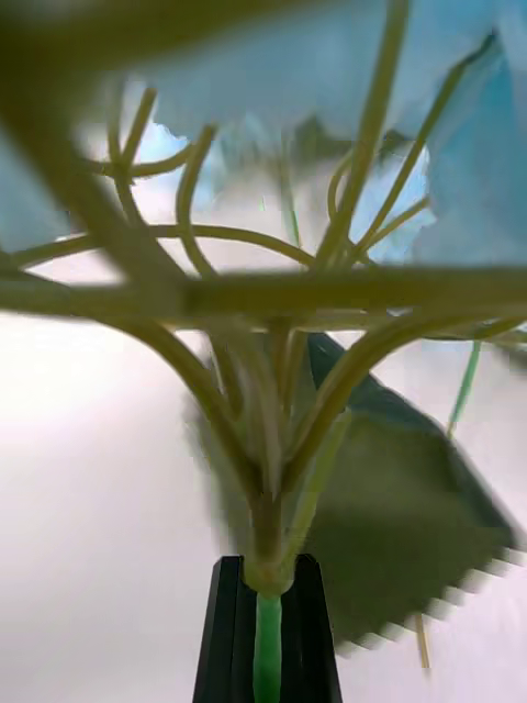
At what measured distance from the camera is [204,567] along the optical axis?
0.888ft

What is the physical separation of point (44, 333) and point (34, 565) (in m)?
0.174

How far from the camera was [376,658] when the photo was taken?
237mm

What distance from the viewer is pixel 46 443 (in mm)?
322

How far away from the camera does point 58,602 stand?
0.286m

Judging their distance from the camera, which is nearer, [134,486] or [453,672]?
[453,672]

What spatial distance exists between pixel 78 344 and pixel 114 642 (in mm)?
209

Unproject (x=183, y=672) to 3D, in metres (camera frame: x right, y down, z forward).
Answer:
(-0.045, 0.192, 0.257)

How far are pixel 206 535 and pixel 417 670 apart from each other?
0.139 m

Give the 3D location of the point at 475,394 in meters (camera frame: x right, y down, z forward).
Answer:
(0.134, 0.026, 0.263)

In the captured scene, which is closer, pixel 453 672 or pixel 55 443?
pixel 453 672

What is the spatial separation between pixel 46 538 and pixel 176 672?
0.410 ft

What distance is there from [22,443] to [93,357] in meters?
0.084

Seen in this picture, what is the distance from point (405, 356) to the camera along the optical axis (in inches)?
11.03

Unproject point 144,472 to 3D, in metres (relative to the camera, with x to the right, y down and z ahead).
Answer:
(-0.078, 0.083, 0.298)

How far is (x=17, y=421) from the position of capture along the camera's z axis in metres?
0.334

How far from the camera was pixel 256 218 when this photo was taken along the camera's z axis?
327mm

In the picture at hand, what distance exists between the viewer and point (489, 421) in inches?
10.14

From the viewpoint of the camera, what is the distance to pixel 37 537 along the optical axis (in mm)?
302

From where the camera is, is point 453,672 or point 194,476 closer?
point 453,672
